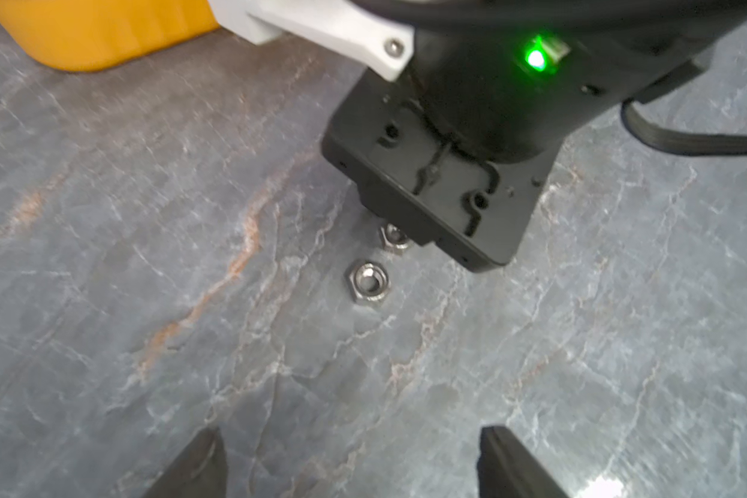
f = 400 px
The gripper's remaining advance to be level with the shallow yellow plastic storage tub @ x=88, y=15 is 17.4 cm.
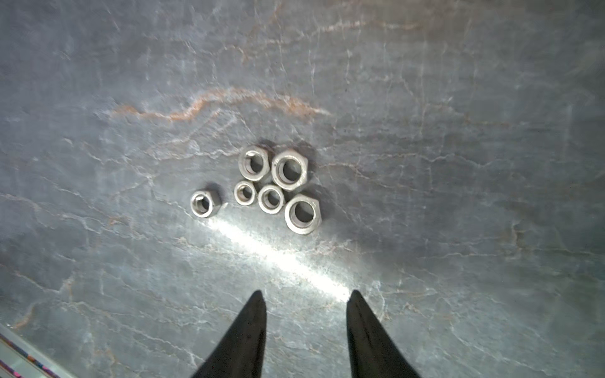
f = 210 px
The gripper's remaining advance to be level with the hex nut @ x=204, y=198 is 7.5 cm.
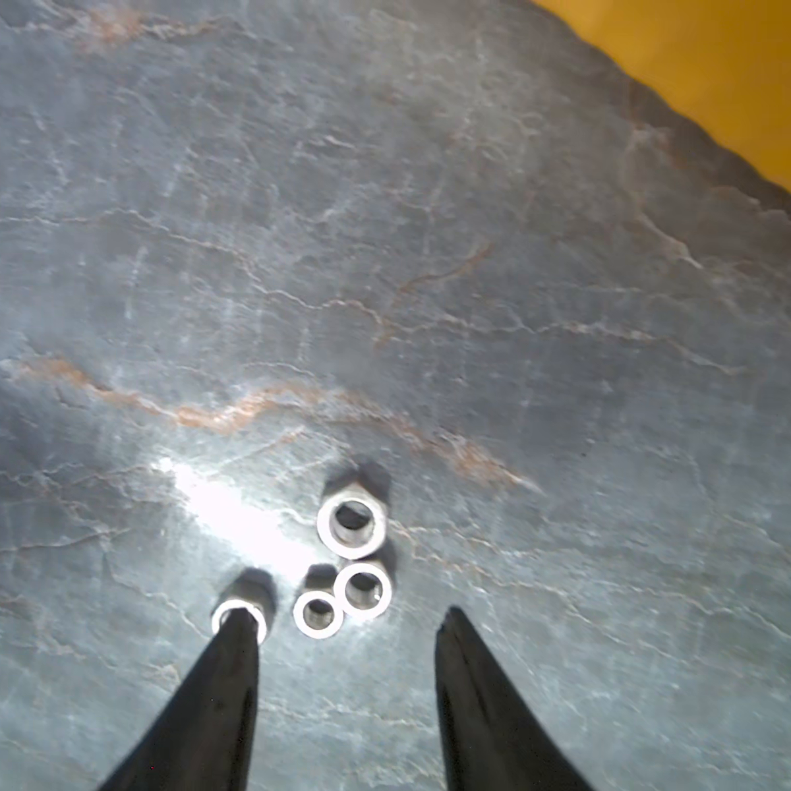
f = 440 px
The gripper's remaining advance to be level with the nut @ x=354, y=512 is 5.1 cm.
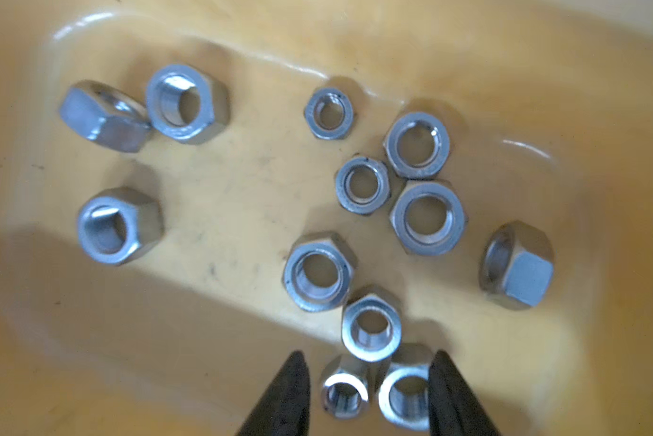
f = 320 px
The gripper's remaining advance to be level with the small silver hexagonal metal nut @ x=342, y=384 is 1.4 cm.
